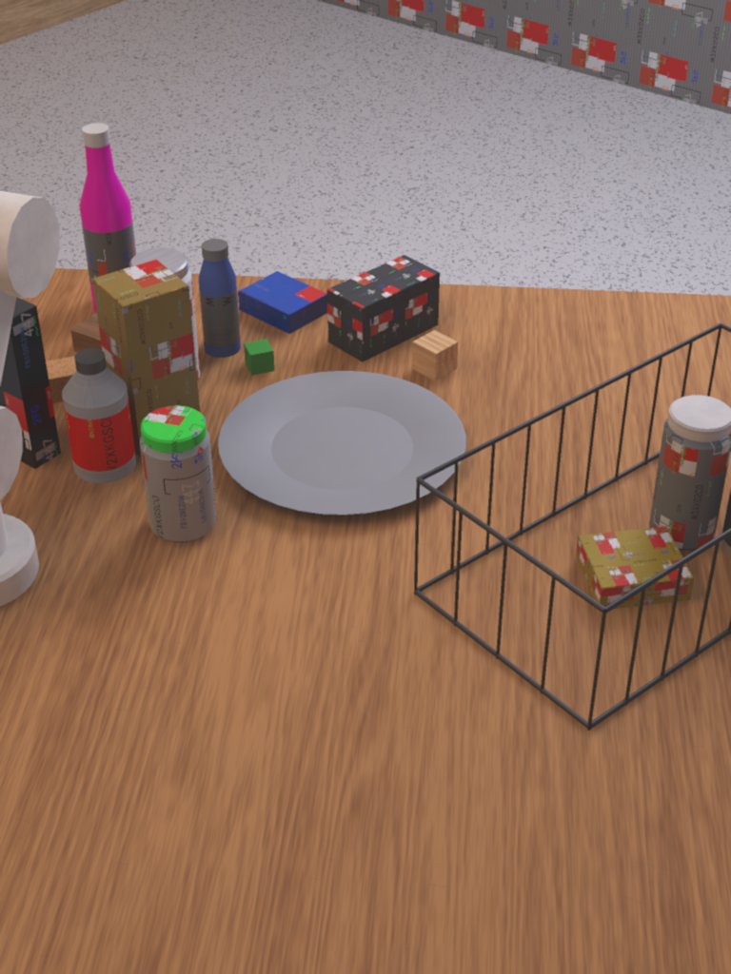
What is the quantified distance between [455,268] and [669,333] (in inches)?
61.89

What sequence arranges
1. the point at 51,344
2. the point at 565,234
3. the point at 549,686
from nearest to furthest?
1. the point at 549,686
2. the point at 51,344
3. the point at 565,234

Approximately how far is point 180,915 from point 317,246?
2.43 meters

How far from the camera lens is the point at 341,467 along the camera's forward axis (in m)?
1.47

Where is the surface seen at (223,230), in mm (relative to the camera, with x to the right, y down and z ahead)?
(-340, -613, 3375)

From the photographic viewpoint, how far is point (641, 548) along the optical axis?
1.33 meters

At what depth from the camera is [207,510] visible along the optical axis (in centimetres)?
136.9

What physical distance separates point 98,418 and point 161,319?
118 millimetres

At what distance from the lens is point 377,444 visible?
1.50 meters

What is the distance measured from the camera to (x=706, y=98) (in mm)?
3944

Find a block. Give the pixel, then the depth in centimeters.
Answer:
(434, 355), 158.8 centimeters

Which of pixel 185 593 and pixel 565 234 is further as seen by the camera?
pixel 565 234

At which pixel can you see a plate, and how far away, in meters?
[340, 441], 1.507 meters

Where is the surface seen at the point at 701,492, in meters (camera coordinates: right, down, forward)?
(0.313, 0.005, 1.319)

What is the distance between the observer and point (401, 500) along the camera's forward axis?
1.41 meters

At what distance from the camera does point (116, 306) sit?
1393 mm

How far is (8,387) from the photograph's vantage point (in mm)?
1429

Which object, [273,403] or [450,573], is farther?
[273,403]

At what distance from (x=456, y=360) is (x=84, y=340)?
17.02 inches
